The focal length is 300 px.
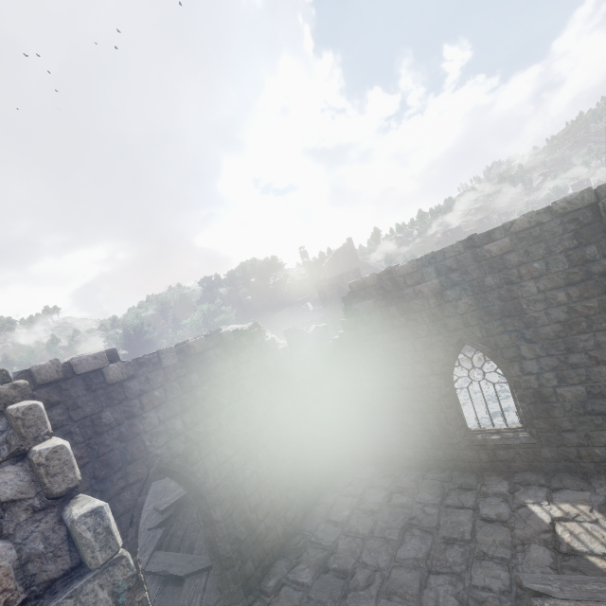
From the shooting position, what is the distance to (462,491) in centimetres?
882

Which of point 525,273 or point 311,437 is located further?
point 311,437

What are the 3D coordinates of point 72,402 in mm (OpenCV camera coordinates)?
(-4521, 1959, 5941)

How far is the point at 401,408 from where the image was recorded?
412 inches

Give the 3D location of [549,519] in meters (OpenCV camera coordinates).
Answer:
(5.75, 5.04, 7.06)

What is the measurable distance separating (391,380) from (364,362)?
112 centimetres

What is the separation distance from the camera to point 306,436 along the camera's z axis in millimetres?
10711

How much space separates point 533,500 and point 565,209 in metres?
7.26

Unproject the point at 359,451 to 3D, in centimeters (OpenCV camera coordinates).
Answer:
(217, 570, 1166)

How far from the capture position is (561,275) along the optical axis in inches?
296

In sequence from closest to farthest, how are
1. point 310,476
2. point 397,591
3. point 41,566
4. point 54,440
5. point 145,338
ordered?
point 41,566 → point 54,440 → point 397,591 → point 310,476 → point 145,338

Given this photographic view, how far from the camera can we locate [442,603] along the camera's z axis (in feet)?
20.0

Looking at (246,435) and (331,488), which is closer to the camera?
(246,435)

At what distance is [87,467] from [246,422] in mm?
3991

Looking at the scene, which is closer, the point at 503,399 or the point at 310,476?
the point at 310,476

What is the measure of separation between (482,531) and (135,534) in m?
7.88

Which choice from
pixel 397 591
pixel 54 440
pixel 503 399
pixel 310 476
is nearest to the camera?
pixel 54 440

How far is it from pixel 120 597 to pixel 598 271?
33.0ft

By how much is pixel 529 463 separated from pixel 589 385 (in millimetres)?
2784

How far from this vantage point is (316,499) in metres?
10.3

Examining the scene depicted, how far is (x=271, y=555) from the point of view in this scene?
27.6 ft

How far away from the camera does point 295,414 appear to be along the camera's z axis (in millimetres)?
10594

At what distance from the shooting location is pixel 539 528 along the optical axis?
6922 mm
